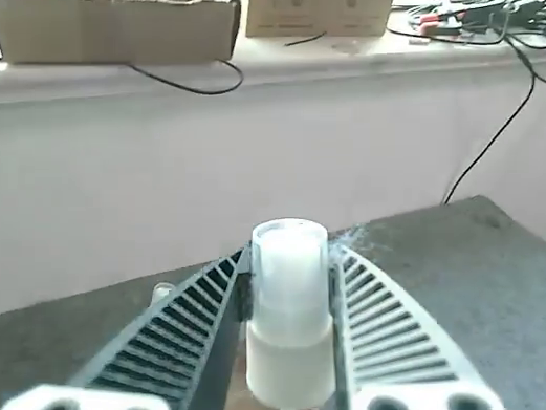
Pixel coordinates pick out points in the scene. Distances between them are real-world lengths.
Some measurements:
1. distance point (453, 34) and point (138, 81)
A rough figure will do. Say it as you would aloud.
forty-one centimetres
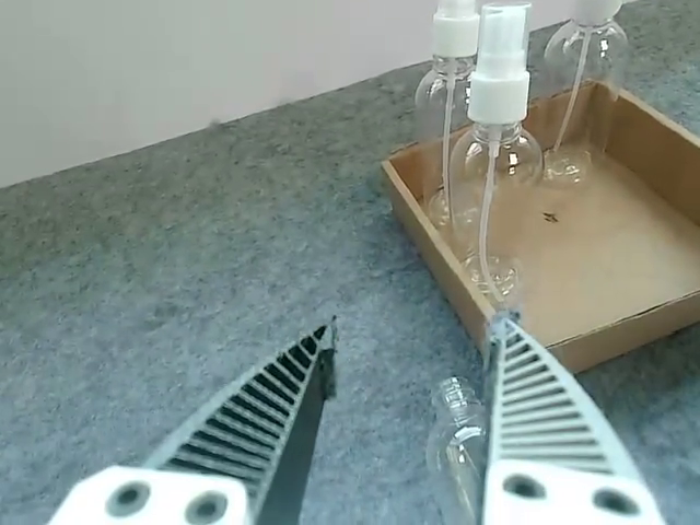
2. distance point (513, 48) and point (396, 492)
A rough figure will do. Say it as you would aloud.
nineteen centimetres
